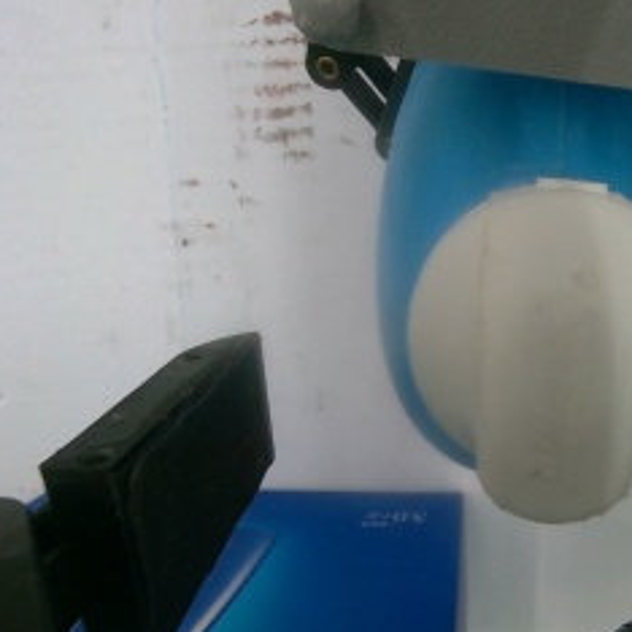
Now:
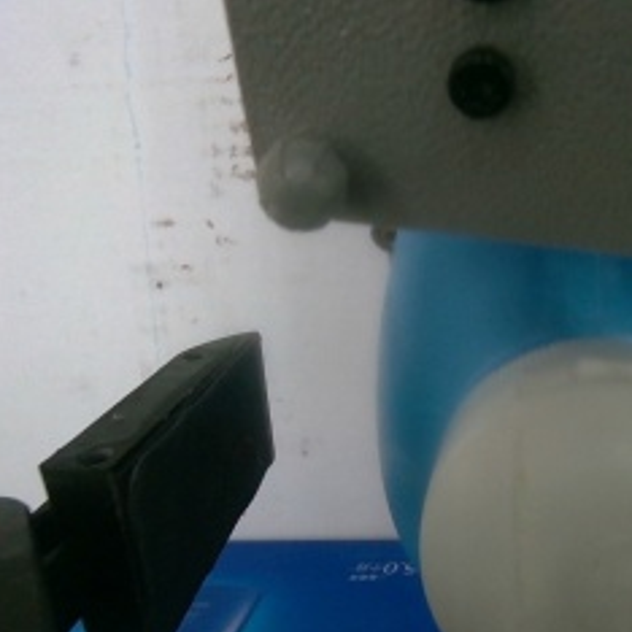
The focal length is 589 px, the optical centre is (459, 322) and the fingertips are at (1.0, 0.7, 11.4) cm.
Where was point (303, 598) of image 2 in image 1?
[316, 540]
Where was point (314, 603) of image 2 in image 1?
[327, 545]
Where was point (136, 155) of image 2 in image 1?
[164, 116]
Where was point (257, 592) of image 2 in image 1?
[273, 534]
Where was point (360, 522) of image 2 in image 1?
[369, 476]
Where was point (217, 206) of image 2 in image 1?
[240, 167]
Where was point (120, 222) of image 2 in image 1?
[147, 181]
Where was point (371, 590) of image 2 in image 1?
[382, 534]
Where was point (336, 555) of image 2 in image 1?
[347, 503]
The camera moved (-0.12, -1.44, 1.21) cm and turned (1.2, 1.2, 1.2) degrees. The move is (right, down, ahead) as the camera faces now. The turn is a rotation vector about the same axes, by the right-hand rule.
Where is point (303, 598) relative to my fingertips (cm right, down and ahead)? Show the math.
Same point in image 1: (316, 540)
Lens distortion: small
With the camera's turn undone = (316, 540) rotated by (-1.2, -1.2, -1.2) degrees = (306, 558)
Parallax in y = 558 - 598 = -40 px
Pixels from centre = 558 - 322 = 236 px
Depth = (focal length × move down - pixels from centre × move ahead) / parallax = (589 × (-1.44) - 236 × 1.21) / (-40) = (-848.16 - 285.56) / (-40) = -1133.72 / (-40) = 28.3 cm
Right of the camera = (x - centre x) × depth / focal length = (303 - 459) × 28.3 / 589 = -7.5 cm
Down from the camera = (y - centre y) × depth / focal length = (598 - 322) × 28.3 / 589 = 13.3 cm
From the fingertips = (right, down, depth) - fingertips = (-7.5, 13.3, 28.3) - (1.0, 0.7, 11.4) = (-8.5, 12.6, 16.9) cm
If I closed now, would that point be between the fingertips? no
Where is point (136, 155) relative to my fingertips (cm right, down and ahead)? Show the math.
Same point in image 1: (164, 116)
Lens distortion: small
With the camera's turn undone = (164, 116) rotated by (-1.2, -1.2, -1.2) degrees = (146, 134)
Parallax in y = 134 - 155 = -21 px
Pixels from centre = 134 - 322 = -188 px
Depth = (focal length × move down - pixels from centre × move ahead) / parallax = (589 × (-1.44) - (-188) × 1.21) / (-21) = (-848.16 - (-227.48)) / (-21) = -620.68 / (-21) = 29.6 cm
Right of the camera ≈ -16.4 cm
Down from the camera ≈ -8.5 cm
From the fingertips = (right, down, depth) - fingertips = (-16.4, -8.5, 29.6) - (1.0, 0.7, 11.4) = (-17.4, -9.2, 18.2) cm
If I closed now, would that point be between the fingertips? no
